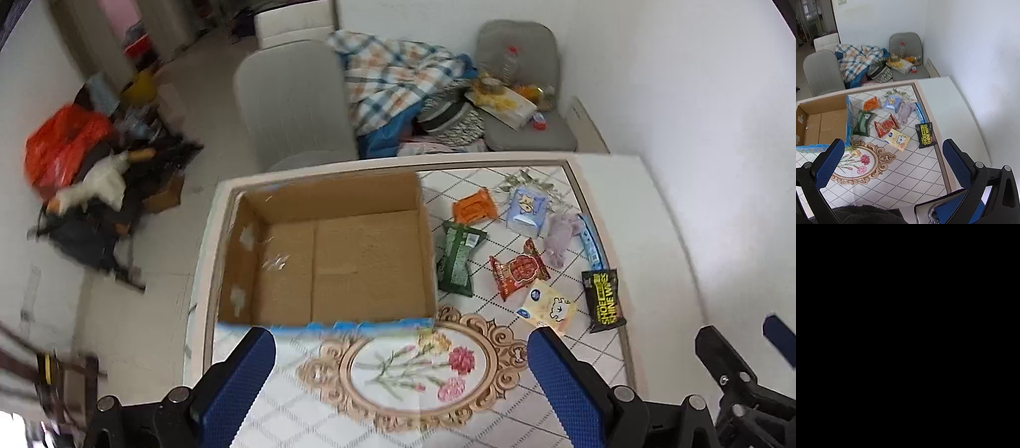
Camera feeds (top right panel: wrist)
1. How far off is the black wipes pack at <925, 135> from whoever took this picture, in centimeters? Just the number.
52.5
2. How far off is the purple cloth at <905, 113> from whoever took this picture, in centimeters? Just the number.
58.7
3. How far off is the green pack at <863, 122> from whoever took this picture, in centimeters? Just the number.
54.3
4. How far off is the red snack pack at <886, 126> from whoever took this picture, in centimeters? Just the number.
54.7
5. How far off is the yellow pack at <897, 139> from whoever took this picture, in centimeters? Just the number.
49.2
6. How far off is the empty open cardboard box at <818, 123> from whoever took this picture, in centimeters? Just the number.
57.3
